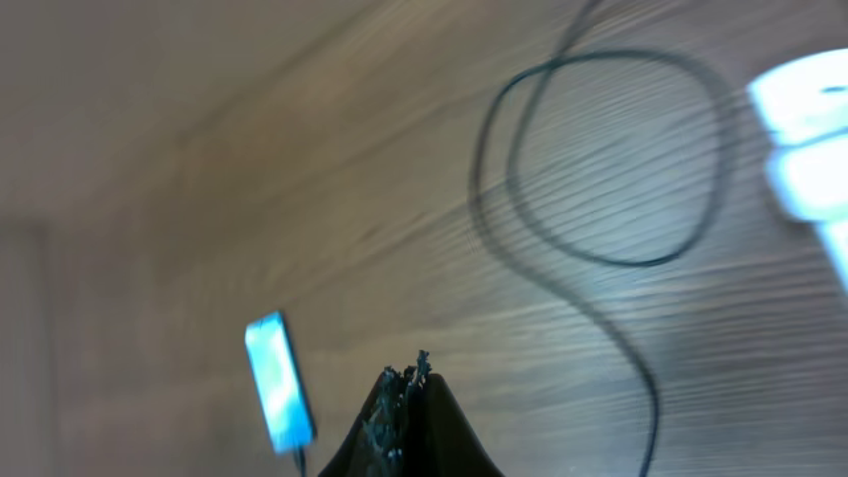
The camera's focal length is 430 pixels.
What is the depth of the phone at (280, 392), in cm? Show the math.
Physical span ≈ 16.3 cm
Endpoints: (261, 320), (295, 448)
Apparent span = √((295 − 261)² + (448 − 320)²) = 132 px
Depth = focal length × physical span / apparent span = 430 × 16.3 / 132 = 53.1 cm
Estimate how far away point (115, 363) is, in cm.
75.2
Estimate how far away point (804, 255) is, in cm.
29.9
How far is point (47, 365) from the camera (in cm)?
88.8
